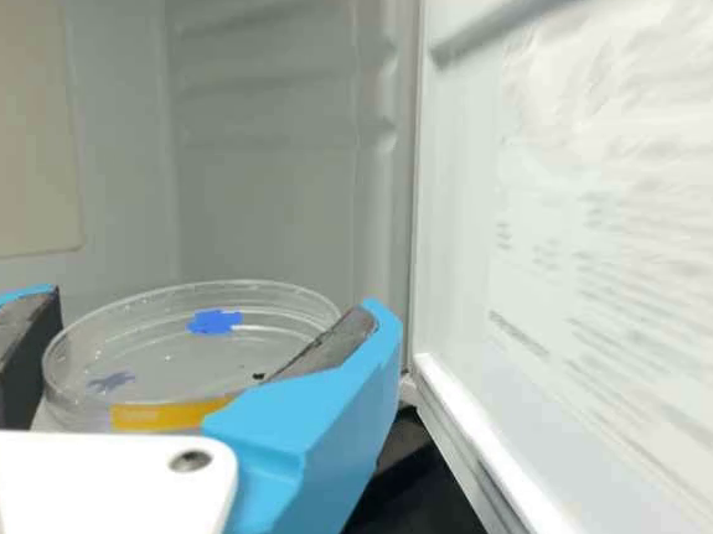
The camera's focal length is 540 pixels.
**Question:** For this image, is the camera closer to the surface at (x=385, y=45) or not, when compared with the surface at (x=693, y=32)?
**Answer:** no

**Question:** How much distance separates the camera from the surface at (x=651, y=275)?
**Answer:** 0.151 m

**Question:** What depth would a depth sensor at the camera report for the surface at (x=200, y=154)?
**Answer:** 0.480 m

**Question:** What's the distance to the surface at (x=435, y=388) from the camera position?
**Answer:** 0.298 m

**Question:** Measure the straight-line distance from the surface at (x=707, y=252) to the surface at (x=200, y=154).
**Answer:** 0.423 m

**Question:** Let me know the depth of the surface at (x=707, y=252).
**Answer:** 0.134 m

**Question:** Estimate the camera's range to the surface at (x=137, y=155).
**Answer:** 0.486 m

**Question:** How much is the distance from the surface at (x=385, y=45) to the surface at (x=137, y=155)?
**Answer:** 0.267 m

